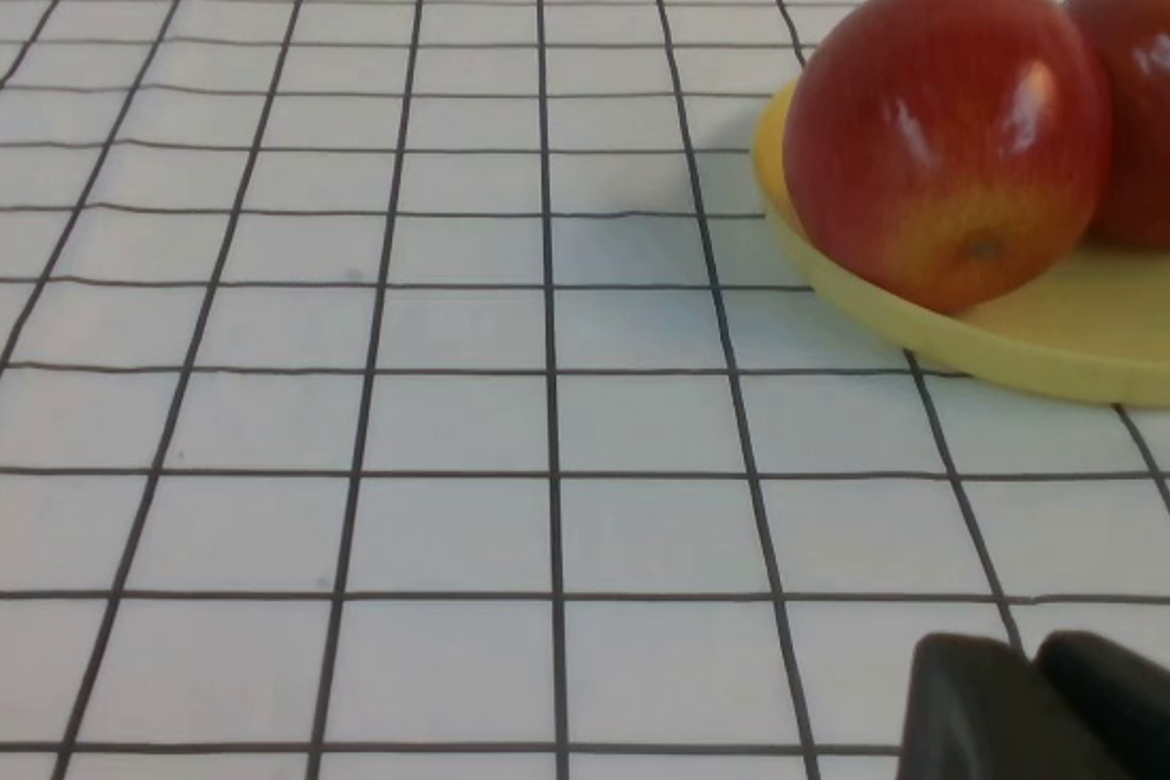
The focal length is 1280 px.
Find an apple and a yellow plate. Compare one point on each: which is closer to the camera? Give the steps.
Apple: at (947, 131), depth ≈ 30.4 cm
Yellow plate: at (1113, 325), depth ≈ 35.0 cm
Comparison: 30.4 < 35.0
Closer: apple
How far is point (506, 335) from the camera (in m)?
0.353
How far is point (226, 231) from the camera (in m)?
0.393
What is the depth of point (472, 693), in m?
0.262
